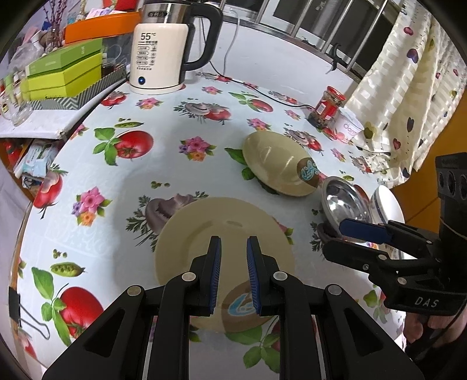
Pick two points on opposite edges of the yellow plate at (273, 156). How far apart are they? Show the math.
Actual size ≈ 14.5 cm
Edge pixels: (245, 139), (316, 187)
Size in pixels = √((316 - 245)² + (187 - 139)²) = 86 px
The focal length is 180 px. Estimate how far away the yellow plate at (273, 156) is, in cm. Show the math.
Distance from the camera = focal length × actual size / size in pixels = 180 × 14.5 / 86 = 30.3 cm
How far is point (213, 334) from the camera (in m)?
0.144
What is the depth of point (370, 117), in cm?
52.0
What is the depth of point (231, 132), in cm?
32.5
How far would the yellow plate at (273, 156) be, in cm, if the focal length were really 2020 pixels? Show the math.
Distance from the camera = focal length × actual size / size in pixels = 2020 × 14.5 / 86 = 340.6 cm
